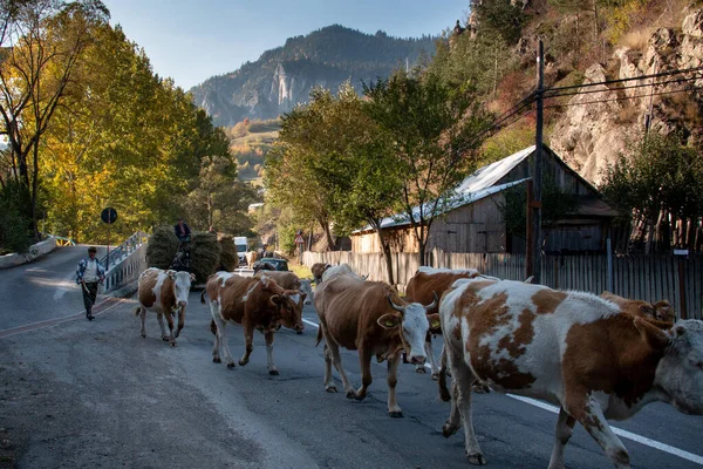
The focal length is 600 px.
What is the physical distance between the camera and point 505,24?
74.4 metres

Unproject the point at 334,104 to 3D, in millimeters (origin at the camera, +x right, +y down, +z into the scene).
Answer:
(-1168, -8900, 41219)

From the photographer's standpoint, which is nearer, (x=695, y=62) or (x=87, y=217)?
(x=695, y=62)

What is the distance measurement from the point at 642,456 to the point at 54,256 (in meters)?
33.6

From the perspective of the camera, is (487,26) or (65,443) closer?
(65,443)

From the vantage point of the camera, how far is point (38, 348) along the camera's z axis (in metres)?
11.7

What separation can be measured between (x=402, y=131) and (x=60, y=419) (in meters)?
20.0

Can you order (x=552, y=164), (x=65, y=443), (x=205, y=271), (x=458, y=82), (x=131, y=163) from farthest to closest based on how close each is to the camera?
(x=458, y=82) > (x=131, y=163) > (x=552, y=164) > (x=205, y=271) > (x=65, y=443)

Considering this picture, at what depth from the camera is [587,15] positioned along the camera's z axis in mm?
63250

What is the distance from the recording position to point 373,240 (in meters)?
41.3

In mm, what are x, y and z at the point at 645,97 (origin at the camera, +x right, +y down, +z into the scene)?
(17407, -8096, 35562)

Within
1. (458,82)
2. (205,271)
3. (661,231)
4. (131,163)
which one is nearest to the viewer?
(205,271)

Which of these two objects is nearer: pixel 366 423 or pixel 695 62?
pixel 366 423

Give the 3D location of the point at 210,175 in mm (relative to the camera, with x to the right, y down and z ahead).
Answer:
(-13892, -5822, 59000)

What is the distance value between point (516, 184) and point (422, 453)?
26156 millimetres

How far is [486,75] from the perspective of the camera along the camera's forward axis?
69000mm

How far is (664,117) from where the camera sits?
3362 centimetres

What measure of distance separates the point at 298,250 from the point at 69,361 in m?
55.5

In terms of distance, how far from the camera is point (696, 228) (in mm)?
25281

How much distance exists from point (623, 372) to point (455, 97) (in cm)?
2193

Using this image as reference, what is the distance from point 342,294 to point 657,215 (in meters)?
21.8

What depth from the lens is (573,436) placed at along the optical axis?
6246mm

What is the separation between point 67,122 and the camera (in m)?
40.3
